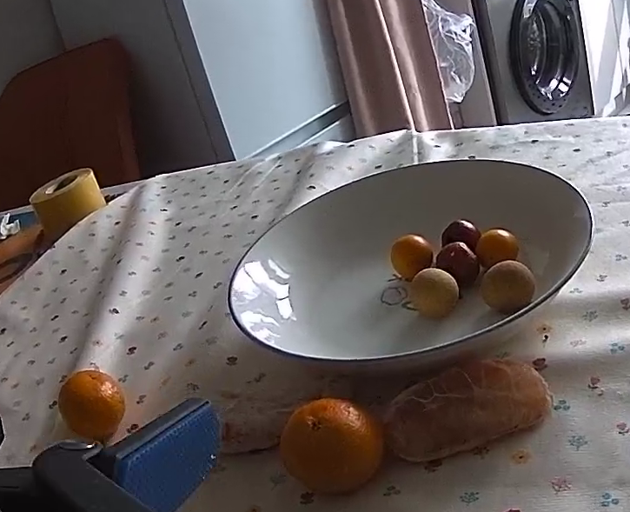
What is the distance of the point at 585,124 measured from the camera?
0.527 m

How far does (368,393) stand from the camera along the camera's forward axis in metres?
0.315

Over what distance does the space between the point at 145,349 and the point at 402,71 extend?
1106mm

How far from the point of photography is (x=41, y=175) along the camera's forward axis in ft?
4.238

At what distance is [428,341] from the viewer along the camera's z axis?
1.076 ft

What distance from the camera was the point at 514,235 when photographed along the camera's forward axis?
1.238 feet

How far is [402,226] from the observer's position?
0.426m

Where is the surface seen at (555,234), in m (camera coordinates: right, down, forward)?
(0.133, -0.012, 0.342)

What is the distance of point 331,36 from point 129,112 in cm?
44.8

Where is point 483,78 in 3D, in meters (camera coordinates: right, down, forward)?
(0.451, -0.487, 1.682)

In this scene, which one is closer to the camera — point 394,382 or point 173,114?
point 394,382

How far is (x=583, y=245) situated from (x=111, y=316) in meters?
0.320

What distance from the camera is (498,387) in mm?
267

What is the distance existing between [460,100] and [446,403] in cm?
147.5

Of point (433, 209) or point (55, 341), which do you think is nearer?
point (433, 209)

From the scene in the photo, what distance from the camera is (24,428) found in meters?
0.377

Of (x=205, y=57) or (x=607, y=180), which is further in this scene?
(x=205, y=57)
